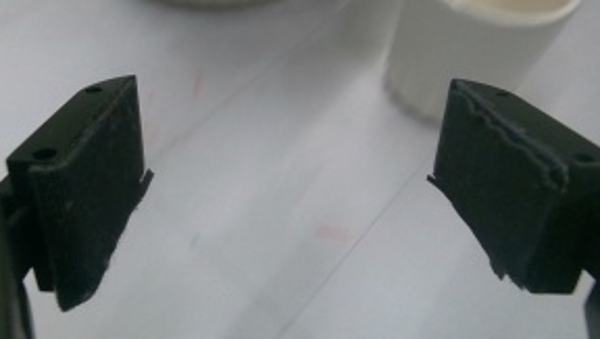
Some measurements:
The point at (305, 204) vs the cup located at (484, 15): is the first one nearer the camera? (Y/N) N
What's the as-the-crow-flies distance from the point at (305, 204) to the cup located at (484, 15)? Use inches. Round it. 4 in
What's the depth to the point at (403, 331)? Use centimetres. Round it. 18 cm
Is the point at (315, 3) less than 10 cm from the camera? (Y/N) N
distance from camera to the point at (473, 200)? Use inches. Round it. 4 in
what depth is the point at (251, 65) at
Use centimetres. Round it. 24 cm
